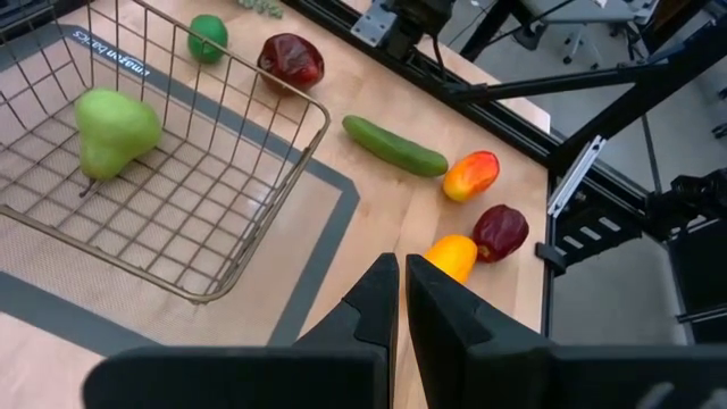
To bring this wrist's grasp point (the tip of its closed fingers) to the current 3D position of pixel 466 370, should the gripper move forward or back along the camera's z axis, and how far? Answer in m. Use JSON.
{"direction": "back", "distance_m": 0.052}

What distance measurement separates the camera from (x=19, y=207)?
324 millimetres

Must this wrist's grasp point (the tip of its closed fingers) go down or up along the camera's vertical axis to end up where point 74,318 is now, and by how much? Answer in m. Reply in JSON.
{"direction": "down", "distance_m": 0.072}

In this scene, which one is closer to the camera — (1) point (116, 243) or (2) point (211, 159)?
(1) point (116, 243)

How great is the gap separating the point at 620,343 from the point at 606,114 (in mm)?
1633

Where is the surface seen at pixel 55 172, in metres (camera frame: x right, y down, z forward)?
(-0.300, -0.035, 0.350)

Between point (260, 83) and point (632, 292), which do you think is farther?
point (632, 292)

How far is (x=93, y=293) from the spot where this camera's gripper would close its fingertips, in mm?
325

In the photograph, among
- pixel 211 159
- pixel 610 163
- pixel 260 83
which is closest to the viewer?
pixel 211 159

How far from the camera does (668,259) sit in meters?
2.29

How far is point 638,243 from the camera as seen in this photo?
2236mm

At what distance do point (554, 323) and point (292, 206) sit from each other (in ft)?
1.33

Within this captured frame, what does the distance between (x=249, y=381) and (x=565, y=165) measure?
0.74 metres

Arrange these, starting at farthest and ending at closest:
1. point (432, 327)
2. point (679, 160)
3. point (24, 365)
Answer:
point (679, 160) > point (24, 365) > point (432, 327)

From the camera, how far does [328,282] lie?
406 mm

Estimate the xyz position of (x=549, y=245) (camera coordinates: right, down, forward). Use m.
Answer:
(0.293, 0.061, 0.586)

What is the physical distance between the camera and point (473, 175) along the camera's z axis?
51.3 centimetres

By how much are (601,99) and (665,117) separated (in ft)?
2.88

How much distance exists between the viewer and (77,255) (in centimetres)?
32.3

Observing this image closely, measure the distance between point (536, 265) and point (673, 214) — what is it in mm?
355

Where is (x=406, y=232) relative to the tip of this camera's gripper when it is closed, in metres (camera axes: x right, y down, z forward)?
(0.042, 0.013, 0.373)

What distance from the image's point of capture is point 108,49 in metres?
0.44

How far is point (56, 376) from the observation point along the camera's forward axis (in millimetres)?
279

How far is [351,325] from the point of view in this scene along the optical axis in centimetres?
6.4

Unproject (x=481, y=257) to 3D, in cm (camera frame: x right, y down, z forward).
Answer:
(15.4, 6.6, 49.4)

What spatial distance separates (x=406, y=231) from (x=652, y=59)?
0.43 m
